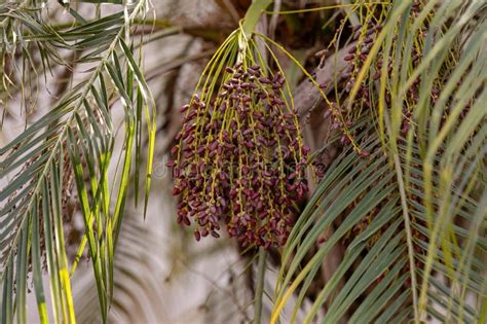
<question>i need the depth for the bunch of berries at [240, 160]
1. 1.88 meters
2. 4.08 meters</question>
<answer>1</answer>
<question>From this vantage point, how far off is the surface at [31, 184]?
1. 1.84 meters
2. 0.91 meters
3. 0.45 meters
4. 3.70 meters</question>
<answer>1</answer>
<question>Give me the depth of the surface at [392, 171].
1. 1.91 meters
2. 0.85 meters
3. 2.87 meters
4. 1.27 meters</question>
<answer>1</answer>
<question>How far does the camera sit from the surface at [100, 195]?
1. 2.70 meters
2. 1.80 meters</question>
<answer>2</answer>
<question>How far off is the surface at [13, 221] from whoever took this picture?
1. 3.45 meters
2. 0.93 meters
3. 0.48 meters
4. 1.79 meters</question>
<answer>4</answer>
